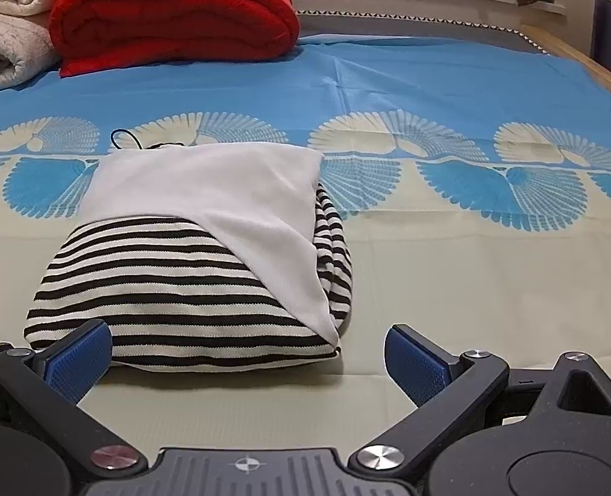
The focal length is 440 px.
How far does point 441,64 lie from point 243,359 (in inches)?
36.50

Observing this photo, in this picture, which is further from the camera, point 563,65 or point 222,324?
point 563,65

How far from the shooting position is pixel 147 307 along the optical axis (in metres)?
0.330

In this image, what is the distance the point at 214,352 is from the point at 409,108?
60.6 cm

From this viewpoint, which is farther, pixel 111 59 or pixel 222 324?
pixel 111 59

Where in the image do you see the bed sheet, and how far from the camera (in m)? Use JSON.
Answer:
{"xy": [495, 299], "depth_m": 0.426}

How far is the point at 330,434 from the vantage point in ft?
1.048

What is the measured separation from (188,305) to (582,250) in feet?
1.488

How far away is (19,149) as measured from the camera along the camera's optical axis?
2.210 feet

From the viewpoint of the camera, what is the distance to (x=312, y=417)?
33.1 cm

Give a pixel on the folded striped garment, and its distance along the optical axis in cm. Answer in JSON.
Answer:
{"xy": [187, 293], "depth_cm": 33.5}

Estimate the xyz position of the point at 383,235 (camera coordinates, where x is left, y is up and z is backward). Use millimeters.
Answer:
(-86, 13, -501)

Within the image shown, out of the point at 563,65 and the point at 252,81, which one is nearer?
the point at 252,81

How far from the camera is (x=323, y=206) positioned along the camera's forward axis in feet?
1.534

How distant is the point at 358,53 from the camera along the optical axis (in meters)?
1.051

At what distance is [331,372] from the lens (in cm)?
36.4

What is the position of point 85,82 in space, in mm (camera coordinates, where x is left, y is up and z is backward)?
(501, 385, -925)

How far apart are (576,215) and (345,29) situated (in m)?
0.939

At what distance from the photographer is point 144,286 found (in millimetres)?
334
